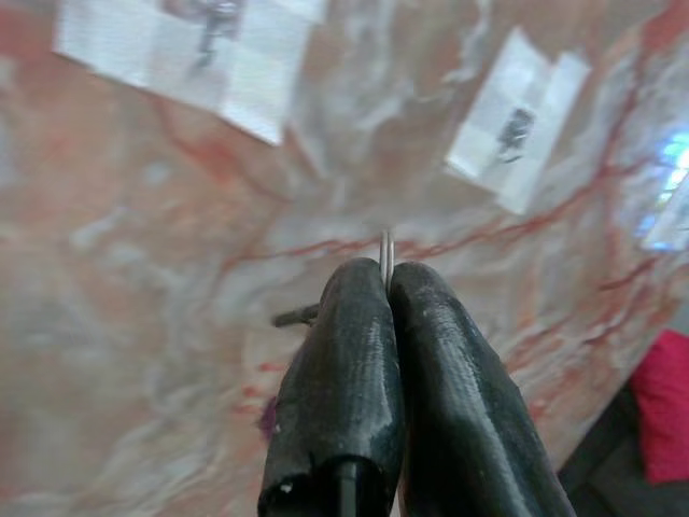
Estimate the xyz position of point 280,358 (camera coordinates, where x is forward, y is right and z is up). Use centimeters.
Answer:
(29.7, -4.2, -7.1)

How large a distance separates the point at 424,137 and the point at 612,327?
0.411 meters

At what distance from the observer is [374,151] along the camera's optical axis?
9.85 inches

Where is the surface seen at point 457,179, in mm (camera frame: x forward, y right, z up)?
(291, 78, 51)

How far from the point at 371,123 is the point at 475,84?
2.87 inches

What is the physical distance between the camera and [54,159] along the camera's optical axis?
181 millimetres

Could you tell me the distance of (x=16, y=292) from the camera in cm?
19.9

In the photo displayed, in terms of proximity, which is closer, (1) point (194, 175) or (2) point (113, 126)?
(2) point (113, 126)

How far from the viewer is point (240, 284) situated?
25.3 centimetres

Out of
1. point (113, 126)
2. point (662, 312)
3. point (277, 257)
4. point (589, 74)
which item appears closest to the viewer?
point (113, 126)

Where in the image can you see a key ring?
(387, 251)

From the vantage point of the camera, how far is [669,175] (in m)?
0.406

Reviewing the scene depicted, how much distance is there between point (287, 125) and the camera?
0.721 ft

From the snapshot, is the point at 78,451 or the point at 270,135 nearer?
the point at 270,135

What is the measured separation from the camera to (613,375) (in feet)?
1.949

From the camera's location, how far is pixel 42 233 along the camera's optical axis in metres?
0.192

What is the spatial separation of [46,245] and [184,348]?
0.095m

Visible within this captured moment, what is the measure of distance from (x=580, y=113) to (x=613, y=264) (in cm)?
20.1
